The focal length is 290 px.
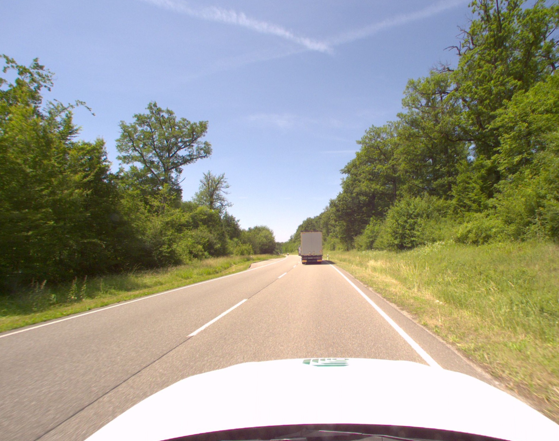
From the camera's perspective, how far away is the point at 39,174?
14.6 m

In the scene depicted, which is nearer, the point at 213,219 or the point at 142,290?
the point at 142,290

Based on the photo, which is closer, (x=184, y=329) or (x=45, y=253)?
(x=184, y=329)

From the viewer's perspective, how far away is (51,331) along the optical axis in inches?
256

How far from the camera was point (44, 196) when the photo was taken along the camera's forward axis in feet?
49.4

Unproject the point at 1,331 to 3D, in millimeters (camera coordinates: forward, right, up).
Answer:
(6677, -5673, -2313)

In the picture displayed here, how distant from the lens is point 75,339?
18.8ft

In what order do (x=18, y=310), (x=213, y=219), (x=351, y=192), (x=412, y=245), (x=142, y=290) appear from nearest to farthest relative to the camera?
(x=18, y=310), (x=142, y=290), (x=412, y=245), (x=351, y=192), (x=213, y=219)

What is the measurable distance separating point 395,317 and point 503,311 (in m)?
2.41

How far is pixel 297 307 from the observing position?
25.0 ft

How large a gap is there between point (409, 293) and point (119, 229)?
19511 millimetres

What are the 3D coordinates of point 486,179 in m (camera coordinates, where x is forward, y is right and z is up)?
(23.32, 18.29, 3.68)

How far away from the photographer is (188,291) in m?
12.3

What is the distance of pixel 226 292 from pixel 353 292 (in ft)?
16.3

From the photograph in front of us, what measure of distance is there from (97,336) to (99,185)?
1845 centimetres

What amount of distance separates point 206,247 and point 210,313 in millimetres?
41026

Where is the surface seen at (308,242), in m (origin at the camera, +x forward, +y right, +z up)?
(32.29, 3.50, -2.48)

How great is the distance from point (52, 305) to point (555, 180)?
20.3m

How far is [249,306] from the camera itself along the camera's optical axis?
8.15 metres

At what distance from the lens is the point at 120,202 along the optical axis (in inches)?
990

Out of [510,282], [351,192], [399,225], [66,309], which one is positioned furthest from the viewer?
[351,192]

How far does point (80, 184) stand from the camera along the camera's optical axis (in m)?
16.2
